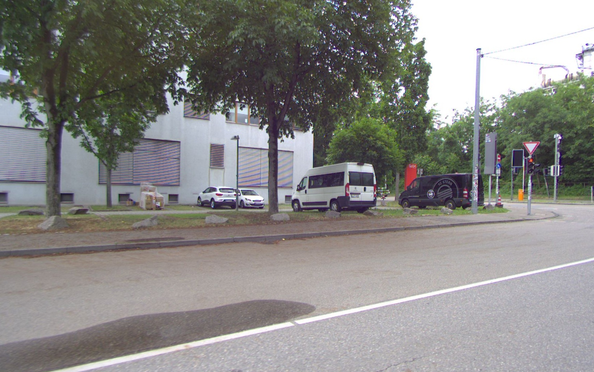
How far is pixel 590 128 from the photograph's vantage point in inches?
1528

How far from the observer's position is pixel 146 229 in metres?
10.2

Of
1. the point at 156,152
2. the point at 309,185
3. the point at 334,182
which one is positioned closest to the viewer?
the point at 334,182

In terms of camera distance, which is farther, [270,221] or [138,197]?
[138,197]

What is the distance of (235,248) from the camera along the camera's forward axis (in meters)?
8.42

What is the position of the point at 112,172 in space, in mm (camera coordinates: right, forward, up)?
(-13555, 26059, 928)

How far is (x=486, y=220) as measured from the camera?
16.4m

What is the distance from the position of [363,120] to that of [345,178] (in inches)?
203

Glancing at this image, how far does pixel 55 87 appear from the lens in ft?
37.8

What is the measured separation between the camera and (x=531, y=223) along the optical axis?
50.3 feet

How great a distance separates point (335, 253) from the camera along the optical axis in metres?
8.07

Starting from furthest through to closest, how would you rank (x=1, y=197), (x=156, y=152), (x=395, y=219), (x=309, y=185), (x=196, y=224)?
1. (x=156, y=152)
2. (x=1, y=197)
3. (x=309, y=185)
4. (x=395, y=219)
5. (x=196, y=224)

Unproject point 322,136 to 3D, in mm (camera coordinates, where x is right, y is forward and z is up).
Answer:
(3012, 43409, 5751)

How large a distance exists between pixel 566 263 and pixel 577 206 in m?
23.1

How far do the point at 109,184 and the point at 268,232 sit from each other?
19.9 m

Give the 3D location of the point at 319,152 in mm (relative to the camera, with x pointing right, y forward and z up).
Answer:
(2646, 43398, 3911)

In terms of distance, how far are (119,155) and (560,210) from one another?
3001 centimetres

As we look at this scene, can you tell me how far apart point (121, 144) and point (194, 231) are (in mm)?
15157

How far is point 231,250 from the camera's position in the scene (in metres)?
8.05

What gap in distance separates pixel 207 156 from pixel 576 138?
3878 cm

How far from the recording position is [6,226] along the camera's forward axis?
9496 millimetres

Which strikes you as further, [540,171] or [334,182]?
[540,171]

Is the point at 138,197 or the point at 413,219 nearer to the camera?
the point at 413,219
